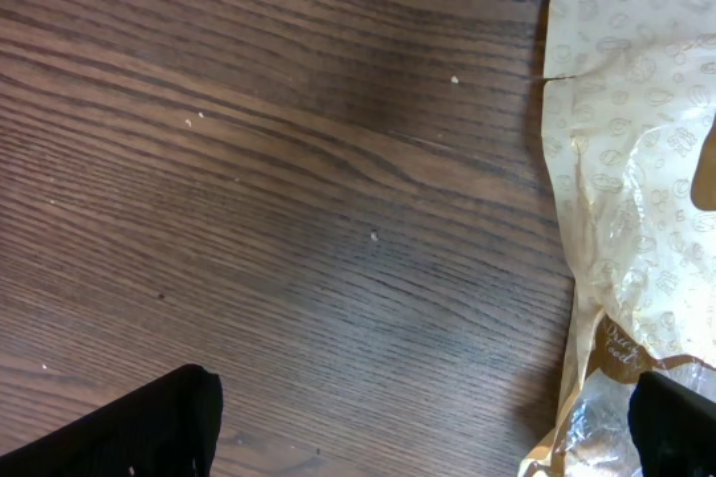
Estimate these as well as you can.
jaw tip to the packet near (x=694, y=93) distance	10.3cm
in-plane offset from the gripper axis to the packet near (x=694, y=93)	right 7.2cm, up 5.8cm
